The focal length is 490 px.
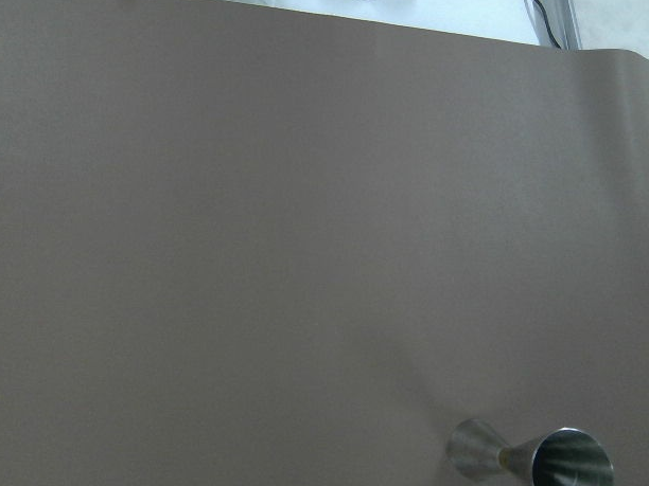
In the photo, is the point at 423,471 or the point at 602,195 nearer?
the point at 423,471

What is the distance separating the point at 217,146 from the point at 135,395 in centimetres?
19.3

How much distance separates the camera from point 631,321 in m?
0.404

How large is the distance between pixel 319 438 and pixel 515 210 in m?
0.243

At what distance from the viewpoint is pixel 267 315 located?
36.1cm

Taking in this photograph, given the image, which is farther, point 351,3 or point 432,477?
point 351,3

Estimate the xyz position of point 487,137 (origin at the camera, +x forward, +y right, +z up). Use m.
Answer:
(0.429, 0.142, 0.092)

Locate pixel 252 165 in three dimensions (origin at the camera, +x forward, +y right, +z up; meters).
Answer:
(0.390, -0.056, 0.061)

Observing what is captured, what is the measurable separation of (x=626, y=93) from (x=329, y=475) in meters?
0.431

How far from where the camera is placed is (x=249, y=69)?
411mm

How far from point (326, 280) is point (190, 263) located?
0.101 metres

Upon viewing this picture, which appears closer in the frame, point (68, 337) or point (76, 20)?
point (68, 337)

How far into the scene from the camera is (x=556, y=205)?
16.59 inches

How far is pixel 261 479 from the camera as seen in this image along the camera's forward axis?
332mm

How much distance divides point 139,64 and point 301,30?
0.139 m

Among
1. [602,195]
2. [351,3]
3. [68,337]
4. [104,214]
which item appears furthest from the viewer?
[351,3]

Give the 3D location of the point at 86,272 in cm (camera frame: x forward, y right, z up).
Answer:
(34.9, -16.8, -2.1)

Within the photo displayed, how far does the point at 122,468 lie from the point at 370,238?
23.5 cm

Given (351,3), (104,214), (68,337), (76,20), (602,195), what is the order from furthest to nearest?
1. (351,3)
2. (602,195)
3. (76,20)
4. (104,214)
5. (68,337)

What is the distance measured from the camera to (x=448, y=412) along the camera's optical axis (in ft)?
1.190

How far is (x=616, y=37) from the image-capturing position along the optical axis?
566mm

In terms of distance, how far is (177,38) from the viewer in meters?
0.408

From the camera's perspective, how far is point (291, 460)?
338 mm
